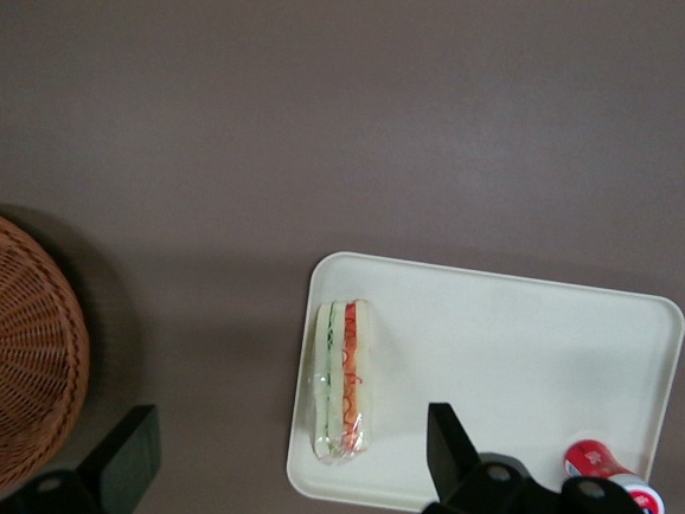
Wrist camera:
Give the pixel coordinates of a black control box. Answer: I can't spot any black control box.
How much is the distance from the point at 116,137 to the basket seen at 25,346? Answer: about 232 millimeters
